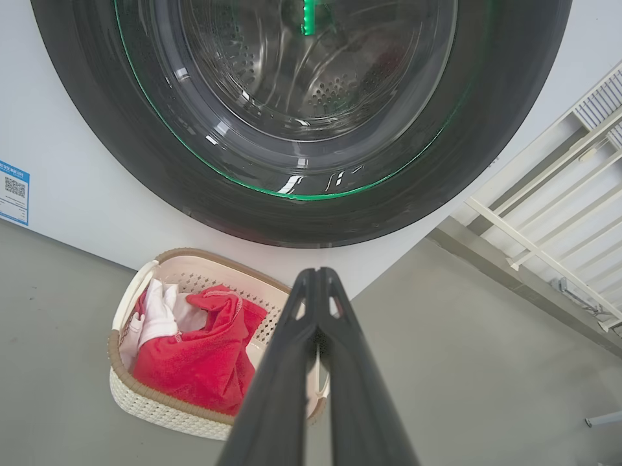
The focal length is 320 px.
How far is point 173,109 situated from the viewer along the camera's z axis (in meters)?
0.397

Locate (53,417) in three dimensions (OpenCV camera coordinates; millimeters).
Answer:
(-312, 224, 364)

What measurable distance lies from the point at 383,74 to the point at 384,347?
2.310ft

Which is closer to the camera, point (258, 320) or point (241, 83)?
point (241, 83)

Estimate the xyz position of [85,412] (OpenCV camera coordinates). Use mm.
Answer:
(-288, 230, 388)

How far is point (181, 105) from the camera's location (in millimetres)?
400

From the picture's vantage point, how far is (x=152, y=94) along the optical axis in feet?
1.240

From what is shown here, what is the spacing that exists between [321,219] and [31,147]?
379mm

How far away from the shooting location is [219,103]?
41.7 cm

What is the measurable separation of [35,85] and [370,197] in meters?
0.412

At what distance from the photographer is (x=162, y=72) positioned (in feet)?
1.228

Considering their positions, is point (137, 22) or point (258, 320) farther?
point (258, 320)

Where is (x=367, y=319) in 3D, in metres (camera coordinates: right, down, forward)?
(0.160, 0.245, 0.881)

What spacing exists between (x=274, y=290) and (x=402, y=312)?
610 mm

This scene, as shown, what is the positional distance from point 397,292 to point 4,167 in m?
1.013

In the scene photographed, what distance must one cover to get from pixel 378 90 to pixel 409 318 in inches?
32.27

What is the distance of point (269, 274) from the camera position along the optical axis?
551 millimetres

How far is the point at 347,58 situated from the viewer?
391 millimetres

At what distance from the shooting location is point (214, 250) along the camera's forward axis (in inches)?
20.33

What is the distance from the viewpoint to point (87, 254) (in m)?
0.513
